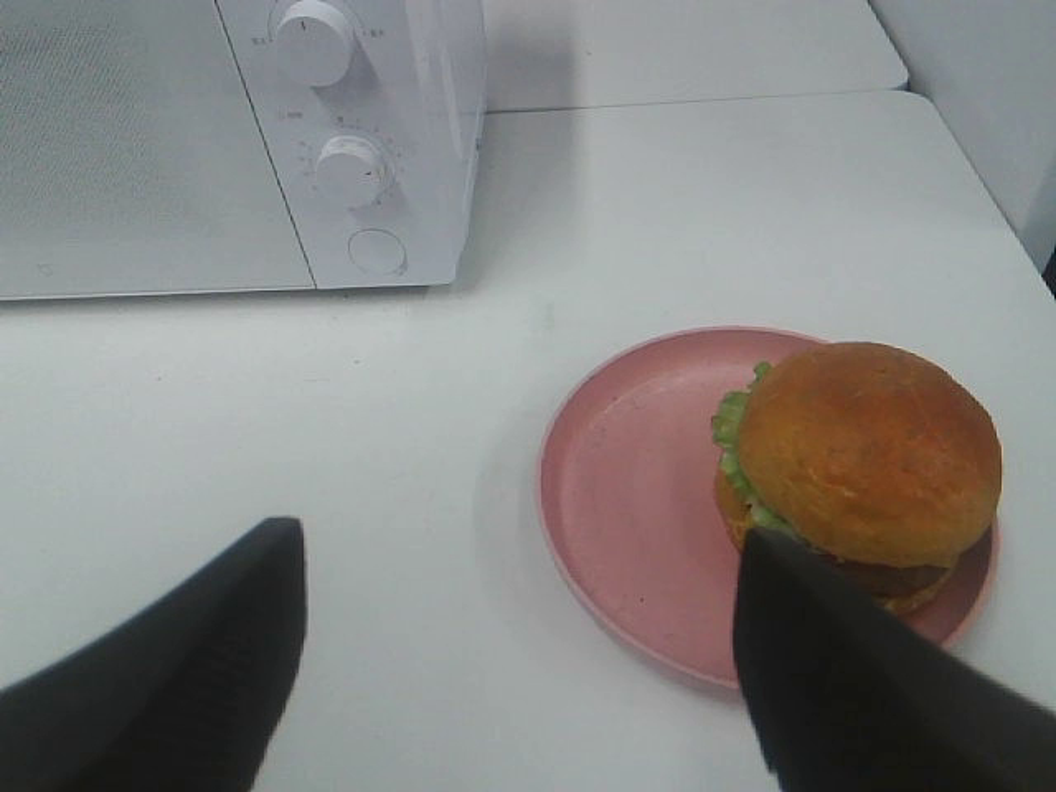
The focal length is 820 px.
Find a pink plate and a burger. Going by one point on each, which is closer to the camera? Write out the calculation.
Pink plate: at (627, 494), depth ≈ 42.1 cm
Burger: at (867, 454), depth ≈ 30.7 cm
Compare the depths: 30.7 < 42.1
Closer: burger
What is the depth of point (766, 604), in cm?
11.0
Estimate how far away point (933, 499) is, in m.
0.299
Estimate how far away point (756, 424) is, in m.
0.339
